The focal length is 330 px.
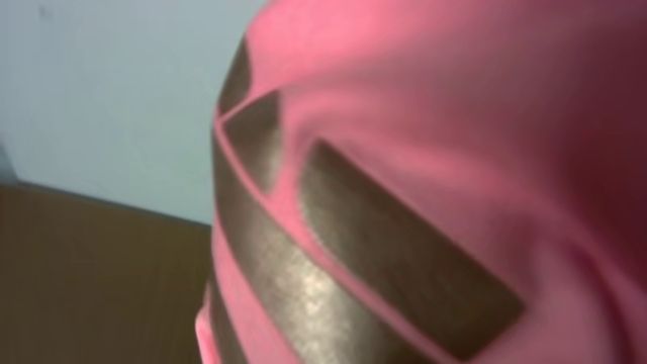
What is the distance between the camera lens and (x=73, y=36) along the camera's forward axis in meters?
0.236

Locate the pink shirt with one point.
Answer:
(455,121)

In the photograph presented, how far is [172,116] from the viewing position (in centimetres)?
28.9

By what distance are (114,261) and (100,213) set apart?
6.0cm

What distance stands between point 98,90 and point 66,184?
0.571ft

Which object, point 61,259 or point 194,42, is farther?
point 61,259

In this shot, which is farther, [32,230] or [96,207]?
[96,207]

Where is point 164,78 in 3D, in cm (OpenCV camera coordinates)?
(-12.7, -8.2, 25.6)

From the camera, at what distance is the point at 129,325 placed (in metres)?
0.342

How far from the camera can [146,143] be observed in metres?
0.318

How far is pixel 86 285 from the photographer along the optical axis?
34.6 cm

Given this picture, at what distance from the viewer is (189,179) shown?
0.360 m

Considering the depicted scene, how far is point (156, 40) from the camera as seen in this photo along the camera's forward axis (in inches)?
9.07

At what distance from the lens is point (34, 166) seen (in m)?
0.351

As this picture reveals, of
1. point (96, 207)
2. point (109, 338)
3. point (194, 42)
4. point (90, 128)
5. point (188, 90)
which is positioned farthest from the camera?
point (96, 207)

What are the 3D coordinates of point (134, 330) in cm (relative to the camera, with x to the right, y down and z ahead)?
(-20.1, 15.5, 34.1)

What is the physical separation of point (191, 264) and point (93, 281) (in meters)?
0.099

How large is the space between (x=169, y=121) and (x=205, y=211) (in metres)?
0.147
